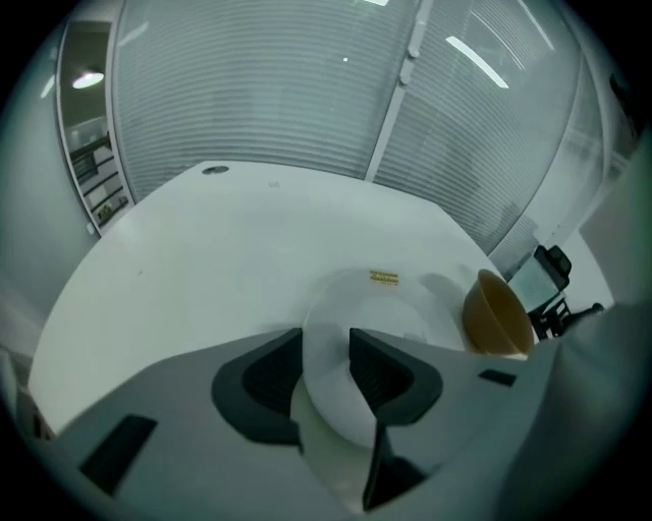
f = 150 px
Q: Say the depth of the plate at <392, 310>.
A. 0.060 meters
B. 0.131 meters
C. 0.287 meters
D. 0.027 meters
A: B
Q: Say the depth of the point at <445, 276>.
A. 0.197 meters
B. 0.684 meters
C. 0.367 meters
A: A
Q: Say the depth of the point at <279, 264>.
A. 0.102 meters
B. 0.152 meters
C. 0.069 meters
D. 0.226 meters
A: B
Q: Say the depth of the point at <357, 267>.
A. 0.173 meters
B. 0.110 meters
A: A
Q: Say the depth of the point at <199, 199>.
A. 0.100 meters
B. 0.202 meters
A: B
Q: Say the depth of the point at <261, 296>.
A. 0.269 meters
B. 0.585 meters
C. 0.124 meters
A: C
